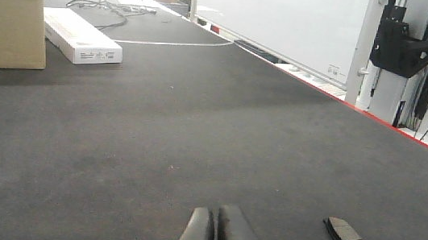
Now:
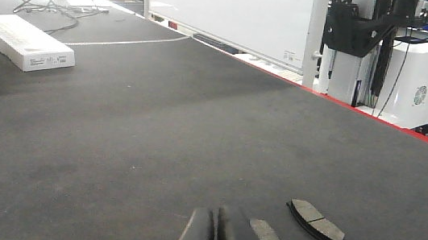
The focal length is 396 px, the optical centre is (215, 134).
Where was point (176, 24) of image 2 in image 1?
[219, 29]
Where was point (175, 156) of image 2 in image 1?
[213, 160]
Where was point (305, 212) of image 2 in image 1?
[342, 231]
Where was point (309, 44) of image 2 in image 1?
[355, 60]
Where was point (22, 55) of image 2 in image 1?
[73, 48]
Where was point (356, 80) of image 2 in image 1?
[400, 101]
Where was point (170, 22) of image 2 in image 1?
[213, 26]
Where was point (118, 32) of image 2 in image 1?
[163, 33]
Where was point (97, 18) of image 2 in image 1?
[144, 18]
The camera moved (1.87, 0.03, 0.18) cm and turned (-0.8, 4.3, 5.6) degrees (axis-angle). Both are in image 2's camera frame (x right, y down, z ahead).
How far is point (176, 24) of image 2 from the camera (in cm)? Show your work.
Match in image 1: (219, 29)
Lens distortion: small
Corrected for the turn = (219, 29) rotated by (0.8, -4.3, -5.6) degrees = (179, 24)
Disparity in x = 179 - 176 = 3 px, too small to triangulate
Depth by eye: about 183.3 cm
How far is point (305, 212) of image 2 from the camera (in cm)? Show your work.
Match in image 1: (342, 231)
Lens distortion: small
Corrected for the turn = (342, 231) rotated by (0.8, -4.3, -5.6) degrees = (318, 212)
Disparity in x = 318 - 305 = 13 px
Pixels from centre = 318 - 215 = 103 px
Depth = (focal length * move right - pixels from centre * move ahead) / disparity = (396 * 1.87 - 103 * 0.18) / 13 = (740.52 - 18.54) / 13 = 721.98 / 13 = 55.5 cm
